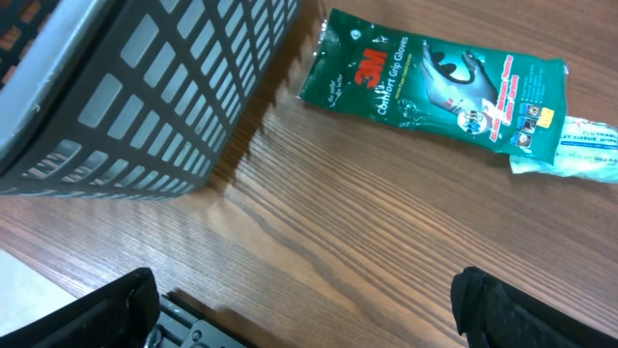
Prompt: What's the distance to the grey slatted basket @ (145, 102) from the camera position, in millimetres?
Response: 187 millimetres

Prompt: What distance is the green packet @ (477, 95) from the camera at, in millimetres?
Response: 366 millimetres

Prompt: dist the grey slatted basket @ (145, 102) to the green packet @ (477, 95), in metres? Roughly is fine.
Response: 0.35 metres

